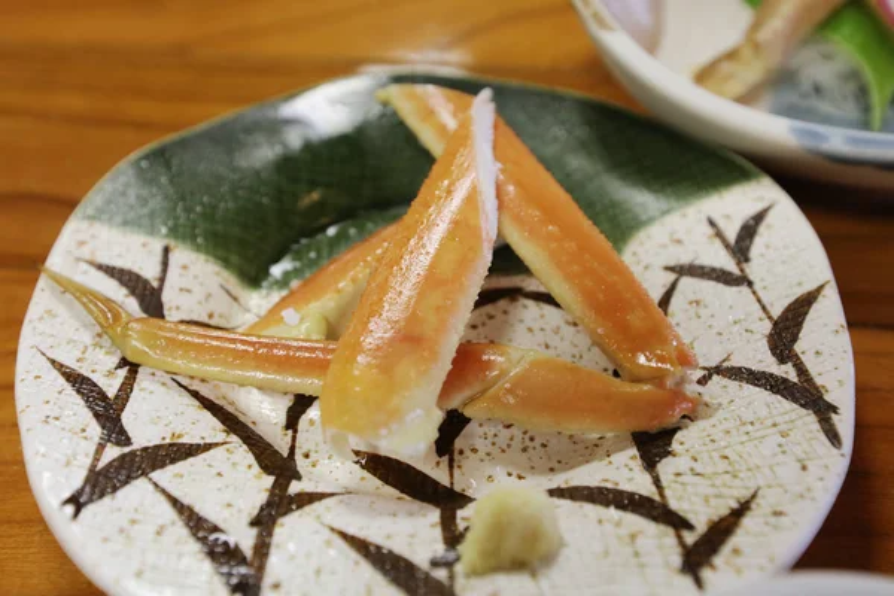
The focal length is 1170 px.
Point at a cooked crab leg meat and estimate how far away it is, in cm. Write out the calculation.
Position in the image: (465, 382)
Edge pixels: (45, 270), (693, 409)
Apparent size = √((693 - 45)² + (409 - 270)²) = 663 px
Real size ≈ 14.0 cm
Distance = focal length · real size / apparent size = 1170 · 14.0 / 663 = 24.7 cm
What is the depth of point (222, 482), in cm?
23.4
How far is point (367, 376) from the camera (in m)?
0.232
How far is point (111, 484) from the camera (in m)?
0.229
